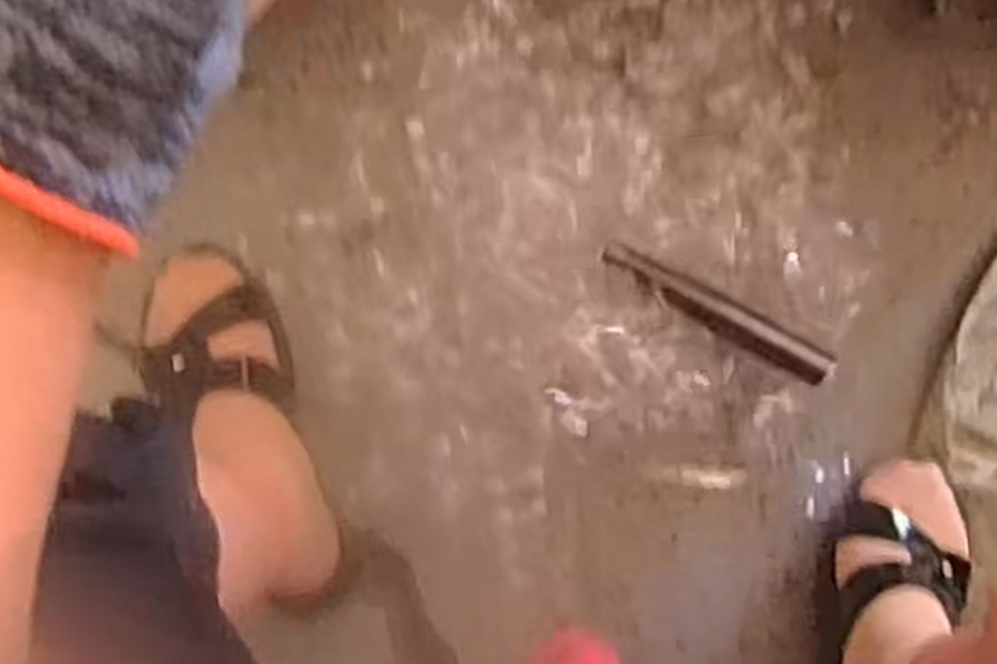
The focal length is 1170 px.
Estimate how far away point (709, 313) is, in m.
0.678
